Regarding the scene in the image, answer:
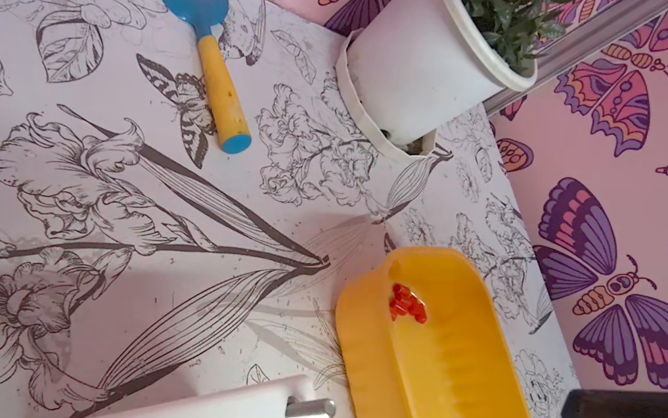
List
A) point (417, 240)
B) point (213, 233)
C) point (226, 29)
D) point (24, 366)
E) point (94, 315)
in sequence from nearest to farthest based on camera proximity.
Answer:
point (24, 366) < point (94, 315) < point (213, 233) < point (226, 29) < point (417, 240)

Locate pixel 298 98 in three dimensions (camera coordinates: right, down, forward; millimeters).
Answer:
(-41, -105, 474)

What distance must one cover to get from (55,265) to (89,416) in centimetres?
8.5

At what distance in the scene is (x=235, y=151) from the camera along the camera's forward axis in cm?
36.7

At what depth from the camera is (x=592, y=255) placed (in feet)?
2.512

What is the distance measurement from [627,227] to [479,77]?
1.344 feet

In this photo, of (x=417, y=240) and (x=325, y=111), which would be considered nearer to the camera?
(x=325, y=111)

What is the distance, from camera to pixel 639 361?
0.710 meters

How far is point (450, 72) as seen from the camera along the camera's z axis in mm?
478

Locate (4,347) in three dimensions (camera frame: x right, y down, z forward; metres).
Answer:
(-0.174, 0.068, 0.198)

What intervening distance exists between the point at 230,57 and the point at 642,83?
0.620 meters

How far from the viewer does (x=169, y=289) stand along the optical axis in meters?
0.282

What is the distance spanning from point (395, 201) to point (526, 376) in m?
0.271

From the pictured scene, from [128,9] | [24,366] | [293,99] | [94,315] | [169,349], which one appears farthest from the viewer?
[293,99]

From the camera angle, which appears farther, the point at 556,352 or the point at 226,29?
the point at 556,352

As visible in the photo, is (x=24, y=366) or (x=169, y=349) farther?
(x=169, y=349)

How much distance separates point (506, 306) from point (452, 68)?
310 mm

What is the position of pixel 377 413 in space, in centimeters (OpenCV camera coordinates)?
(3.1, 14.7, 33.8)

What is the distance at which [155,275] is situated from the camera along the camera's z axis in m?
0.279

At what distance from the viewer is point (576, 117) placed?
80.6cm

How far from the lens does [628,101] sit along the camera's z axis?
76.2cm

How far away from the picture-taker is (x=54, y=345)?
0.711ft

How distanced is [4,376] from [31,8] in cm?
23.7
